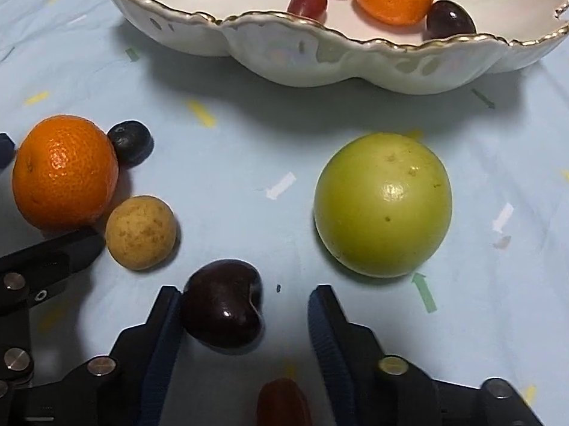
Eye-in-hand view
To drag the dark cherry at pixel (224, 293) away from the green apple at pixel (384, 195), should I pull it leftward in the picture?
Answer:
yes
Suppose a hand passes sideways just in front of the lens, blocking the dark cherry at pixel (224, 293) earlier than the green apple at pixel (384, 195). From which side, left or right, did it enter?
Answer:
left
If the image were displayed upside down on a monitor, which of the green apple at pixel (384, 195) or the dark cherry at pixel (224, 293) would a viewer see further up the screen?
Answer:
the dark cherry
